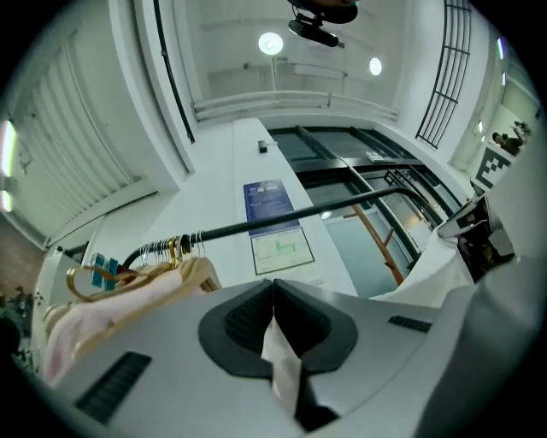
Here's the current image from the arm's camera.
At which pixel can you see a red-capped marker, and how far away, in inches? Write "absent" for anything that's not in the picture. absent
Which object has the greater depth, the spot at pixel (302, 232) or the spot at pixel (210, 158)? The spot at pixel (210, 158).
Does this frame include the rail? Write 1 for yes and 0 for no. 1
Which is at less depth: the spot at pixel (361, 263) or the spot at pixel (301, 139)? The spot at pixel (361, 263).
